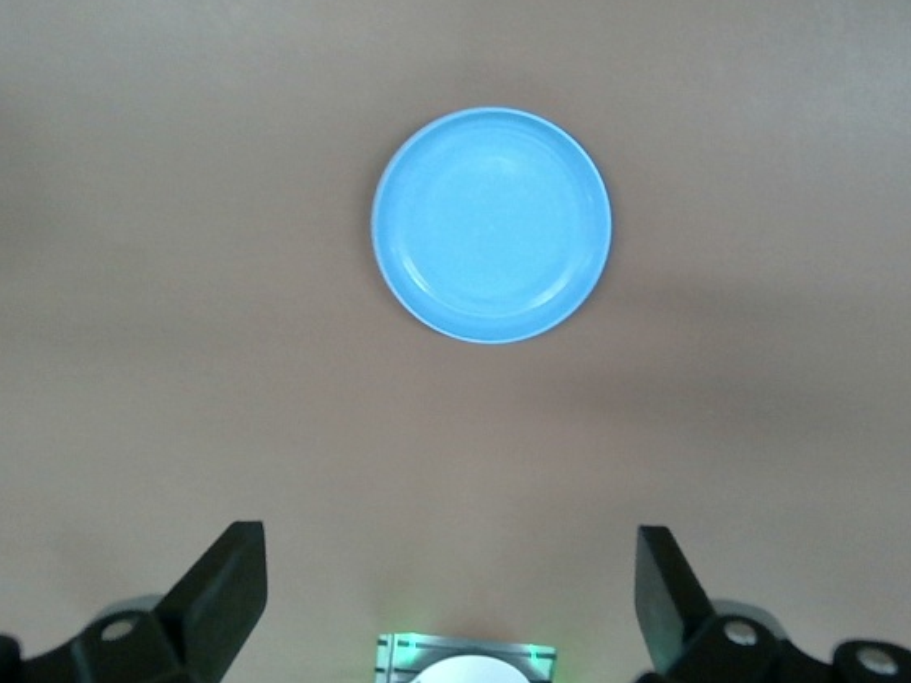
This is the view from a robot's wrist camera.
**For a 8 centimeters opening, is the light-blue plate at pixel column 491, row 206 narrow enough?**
no

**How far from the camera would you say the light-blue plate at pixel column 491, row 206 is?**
538 millimeters

